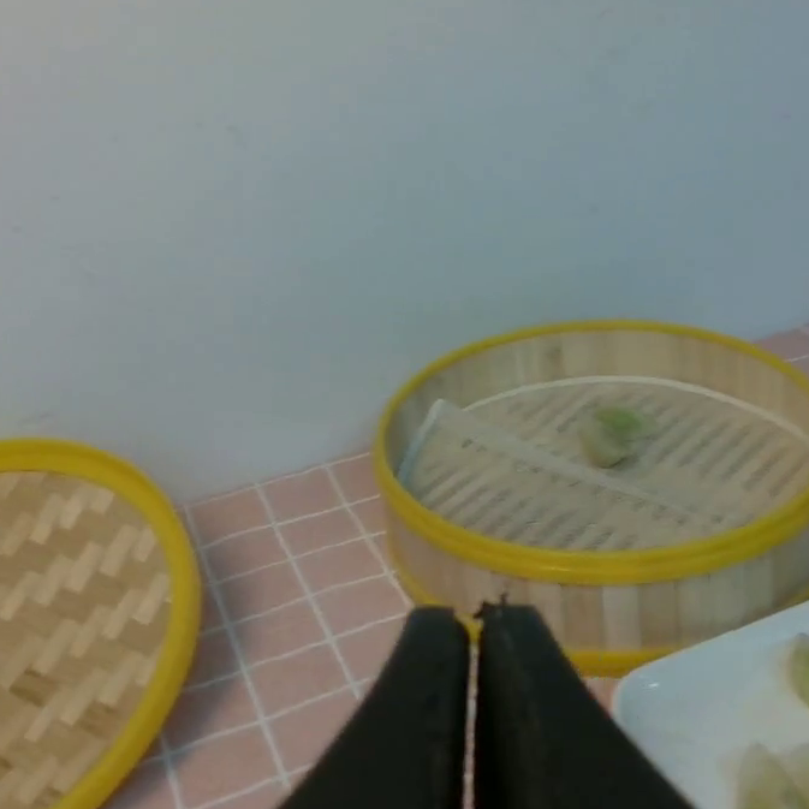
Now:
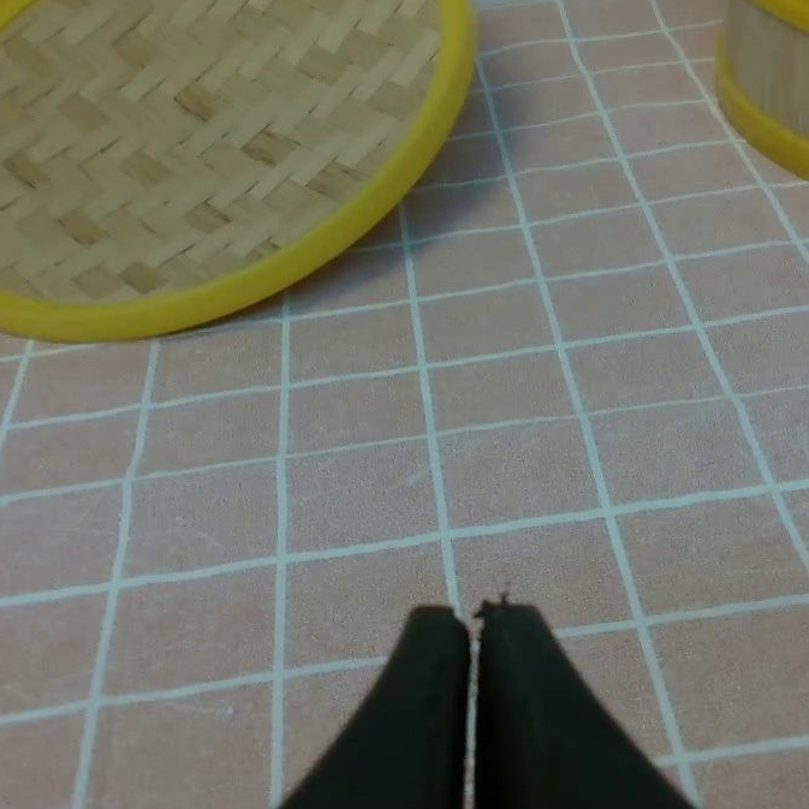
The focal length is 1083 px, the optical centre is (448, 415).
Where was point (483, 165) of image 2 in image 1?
[220, 661]
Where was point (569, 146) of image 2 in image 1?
[287, 632]
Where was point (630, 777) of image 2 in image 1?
on the gripper
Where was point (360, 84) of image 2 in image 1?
[109, 622]
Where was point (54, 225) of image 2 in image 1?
out of view
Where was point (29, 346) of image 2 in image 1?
out of view
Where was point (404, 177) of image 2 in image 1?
[159, 714]
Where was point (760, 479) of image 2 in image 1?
out of view
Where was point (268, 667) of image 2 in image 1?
out of view
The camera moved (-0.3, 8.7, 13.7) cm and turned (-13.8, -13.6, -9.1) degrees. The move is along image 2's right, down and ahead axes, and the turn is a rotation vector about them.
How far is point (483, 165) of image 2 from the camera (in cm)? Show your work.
Same point in image 1: (220, 661)
Lens distortion: small
With the camera's turn undone = (220, 661) rotated by (13.8, 13.6, 9.1) degrees = (469, 376)
Parallax in y = 376 - 165 = 211 px
Pixels from centre = 376 - 415 = -39 px
Depth = (focal length · move down - pixels from centre · move ahead) / parallax = (1083 · 8.7 - (-39) · 13.7) / 211 = (9422.1 - (-534.3)) / 211 = 9956.4 / 211 = 47.2 cm
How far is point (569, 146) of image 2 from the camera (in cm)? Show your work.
Same point in image 1: (287, 632)
Lens distortion: small
With the camera's turn undone = (287, 632) rotated by (13.8, 13.6, 9.1) degrees = (535, 360)
Parallax in y = 360 - 146 = 214 px
Pixels from centre = 360 - 415 = -55 px
Depth = (focal length · move down - pixels from centre · move ahead) / parallax = (1083 · 8.7 - (-55) · 13.7) / 214 = (9422.1 - (-753.5)) / 214 = 10175.6 / 214 = 47.5 cm
